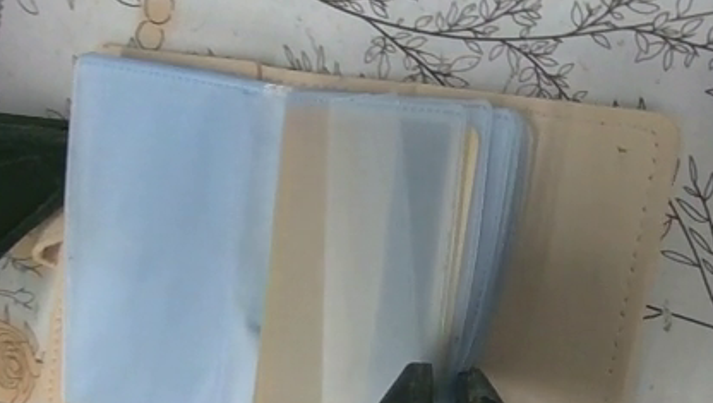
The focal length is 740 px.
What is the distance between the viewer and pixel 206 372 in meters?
0.196

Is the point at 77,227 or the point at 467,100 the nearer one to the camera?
the point at 467,100

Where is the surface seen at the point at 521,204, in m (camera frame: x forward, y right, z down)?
(0.161, 0.036, 0.001)

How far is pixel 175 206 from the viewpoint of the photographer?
0.199m

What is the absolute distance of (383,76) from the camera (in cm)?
17.8

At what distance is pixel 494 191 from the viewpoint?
157 millimetres

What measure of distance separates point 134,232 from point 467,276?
0.310 ft

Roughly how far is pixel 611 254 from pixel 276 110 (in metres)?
0.086

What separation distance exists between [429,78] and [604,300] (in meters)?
0.064

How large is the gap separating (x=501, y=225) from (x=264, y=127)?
0.211 feet

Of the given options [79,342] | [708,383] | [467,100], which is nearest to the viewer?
[708,383]

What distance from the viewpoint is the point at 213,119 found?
0.193m

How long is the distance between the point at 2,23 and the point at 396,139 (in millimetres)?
137

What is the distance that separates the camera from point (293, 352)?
181mm

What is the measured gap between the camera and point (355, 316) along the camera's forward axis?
0.171m

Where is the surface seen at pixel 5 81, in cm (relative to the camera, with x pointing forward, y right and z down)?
(23.7, -10.2, -3.4)

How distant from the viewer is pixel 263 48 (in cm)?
19.4

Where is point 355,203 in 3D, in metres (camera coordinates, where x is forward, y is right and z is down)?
(0.172, 0.000, 0.001)

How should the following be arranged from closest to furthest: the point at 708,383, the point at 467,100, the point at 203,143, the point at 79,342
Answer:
the point at 708,383 < the point at 467,100 < the point at 203,143 < the point at 79,342

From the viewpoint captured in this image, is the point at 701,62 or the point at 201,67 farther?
the point at 201,67

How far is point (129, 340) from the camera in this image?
20.8 centimetres

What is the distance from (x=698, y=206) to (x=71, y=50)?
174 millimetres
